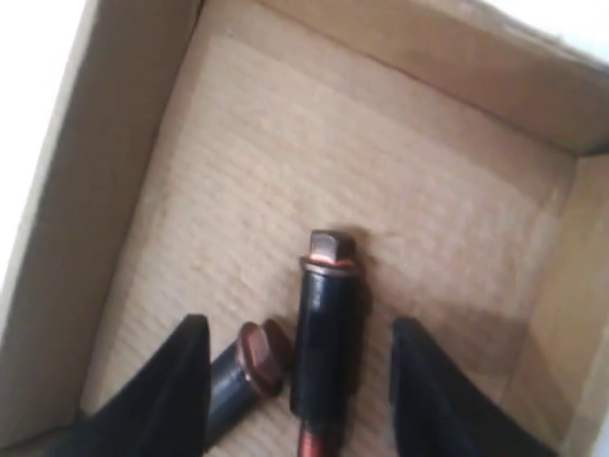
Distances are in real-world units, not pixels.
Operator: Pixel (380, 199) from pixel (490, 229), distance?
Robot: roughly 1.4in
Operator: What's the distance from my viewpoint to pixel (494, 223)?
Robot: roughly 5.8in
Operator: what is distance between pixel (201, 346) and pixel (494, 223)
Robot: roughly 3.7in
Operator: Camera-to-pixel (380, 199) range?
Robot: roughly 6.2in
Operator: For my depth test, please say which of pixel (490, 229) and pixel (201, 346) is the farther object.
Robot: pixel (490, 229)
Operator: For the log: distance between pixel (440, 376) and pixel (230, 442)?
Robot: roughly 4.3in
